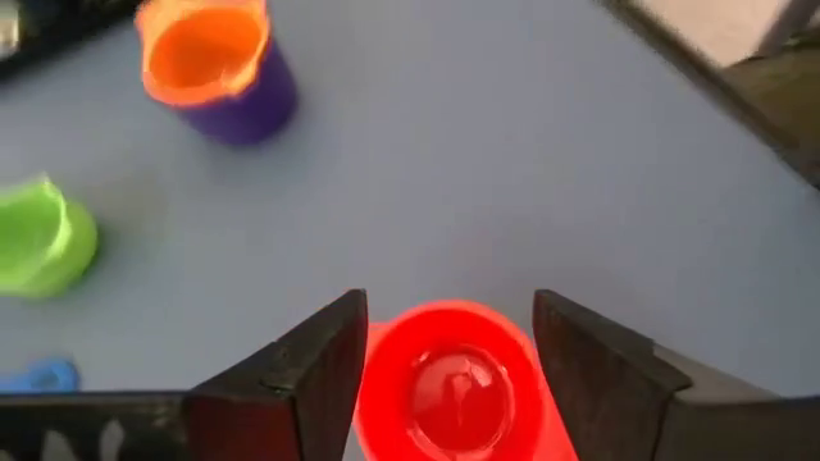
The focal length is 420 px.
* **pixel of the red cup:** (447, 392)
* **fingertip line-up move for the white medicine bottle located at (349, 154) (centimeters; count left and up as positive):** white medicine bottle not found
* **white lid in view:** no
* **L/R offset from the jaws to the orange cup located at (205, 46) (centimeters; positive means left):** 15
